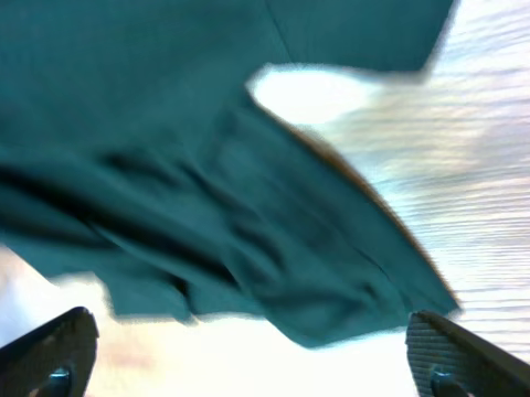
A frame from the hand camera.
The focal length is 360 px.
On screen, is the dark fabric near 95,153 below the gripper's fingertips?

no

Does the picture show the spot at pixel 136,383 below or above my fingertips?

below

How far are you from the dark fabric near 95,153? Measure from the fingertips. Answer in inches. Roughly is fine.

10 in

